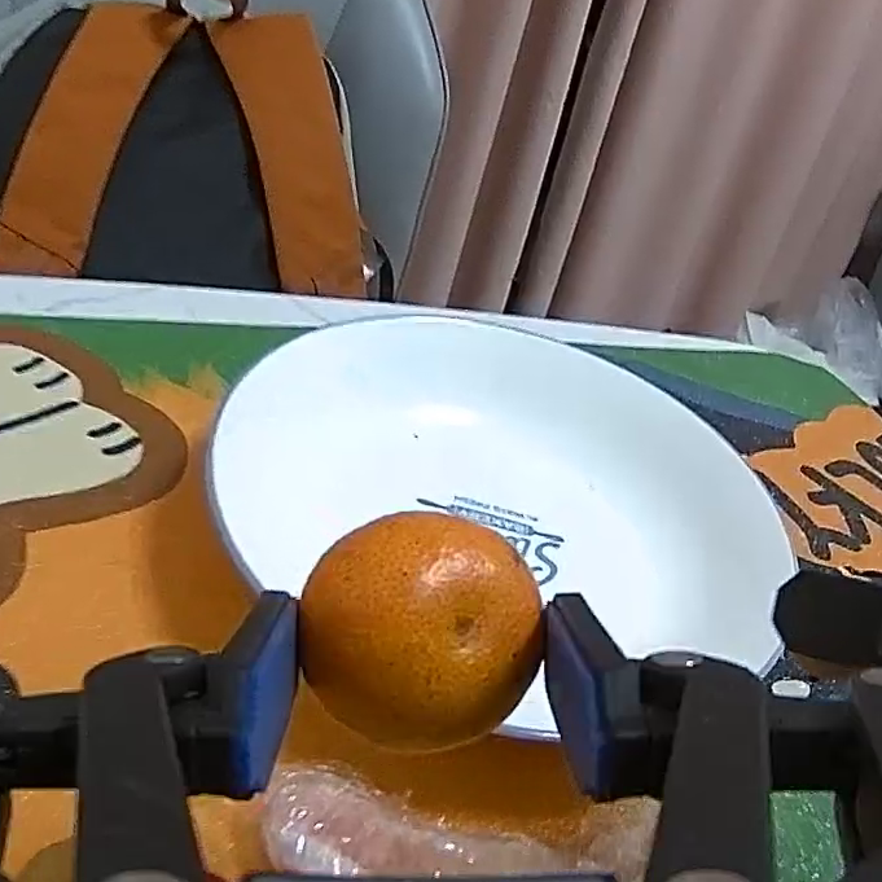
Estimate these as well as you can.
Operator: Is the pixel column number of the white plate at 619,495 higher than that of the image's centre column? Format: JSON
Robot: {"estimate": "yes"}
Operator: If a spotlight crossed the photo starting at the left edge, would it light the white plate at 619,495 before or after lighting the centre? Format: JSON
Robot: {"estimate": "after"}
